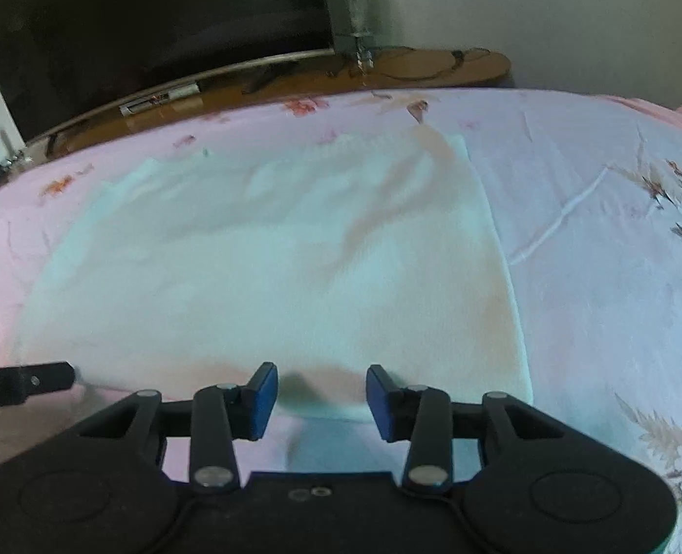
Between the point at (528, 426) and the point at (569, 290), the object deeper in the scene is the point at (569, 290).
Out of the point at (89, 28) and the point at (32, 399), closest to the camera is the point at (32, 399).
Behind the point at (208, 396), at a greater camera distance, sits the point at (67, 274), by 17.7 cm.
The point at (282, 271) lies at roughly 23.8 cm from the camera.
